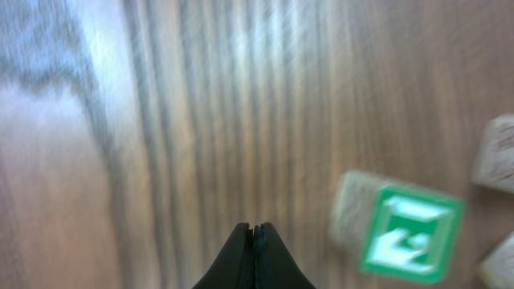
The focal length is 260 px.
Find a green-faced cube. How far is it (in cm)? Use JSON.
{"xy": [414, 227], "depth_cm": 9.0}
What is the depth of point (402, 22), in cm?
11.3
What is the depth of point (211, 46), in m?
0.108
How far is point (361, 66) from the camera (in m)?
0.113
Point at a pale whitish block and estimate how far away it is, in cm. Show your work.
Position in the image: (493, 176)
Edges: (493, 120), (493, 187)
Span in pixels = 187 - 120 = 67 px
Physical span ~ 3.0 cm
Depth = focal length * physical span / span in pixels = 260 * 3.0 / 67 = 11.6 cm
